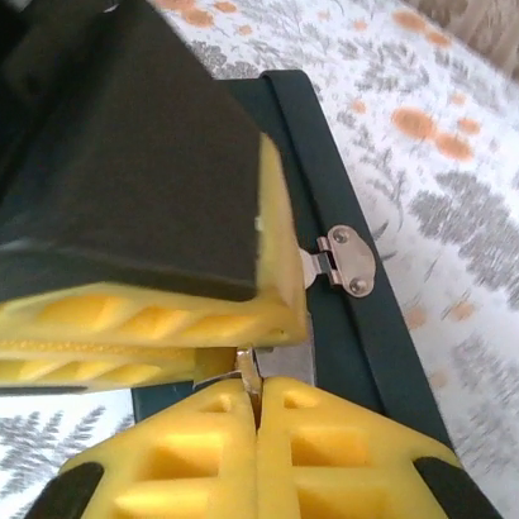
Input: In gripper coordinates, how is the thin key near [247, 367] offset from the fingertips? Measure in centimeters. Format: JSON Use signs: + is right and down and forward.
Output: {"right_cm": -0.2, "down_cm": -0.7, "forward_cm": 0.1}
